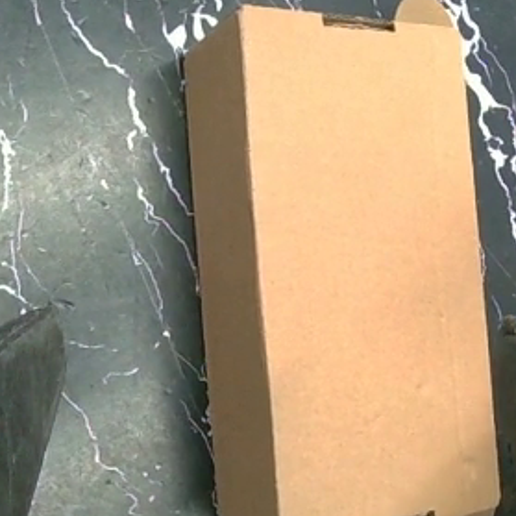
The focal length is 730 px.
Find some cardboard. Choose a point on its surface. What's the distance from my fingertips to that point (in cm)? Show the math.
Where the fingertips would meet: at (273, 333), depth ≈ 14.9 cm
Cardboard: at (343, 293), depth ≈ 24.4 cm
Ahead = object depth - fingertip depth = 24.4 - 14.9 = 9.5 cm
Right of the fingertips ≈ 2.2 cm
Down from the fingertips ≈ -0.2 cm
Distance = √(ahead² + right² + down²) = √(9.5² + 2.2² + (-0.2)²) = 9.8 cm
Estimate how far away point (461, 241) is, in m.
0.269
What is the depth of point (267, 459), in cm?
23.3
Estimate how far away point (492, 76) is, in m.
0.363
